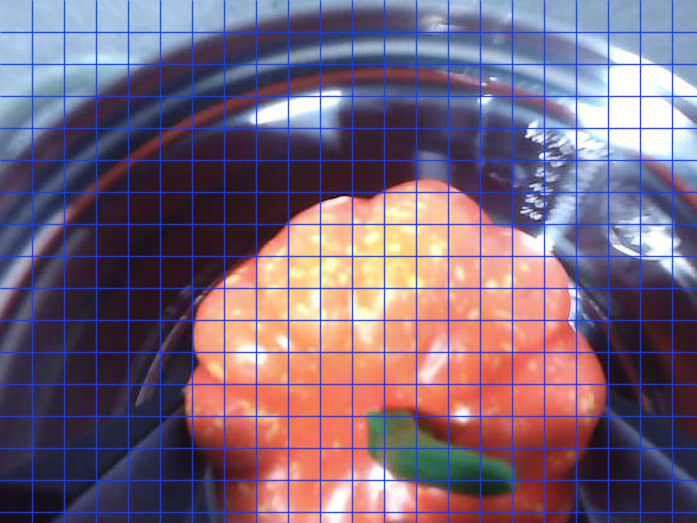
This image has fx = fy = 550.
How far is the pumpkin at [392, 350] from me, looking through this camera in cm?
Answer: 8.7
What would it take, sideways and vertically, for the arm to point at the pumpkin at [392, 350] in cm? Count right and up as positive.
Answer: +0.1, +3.0
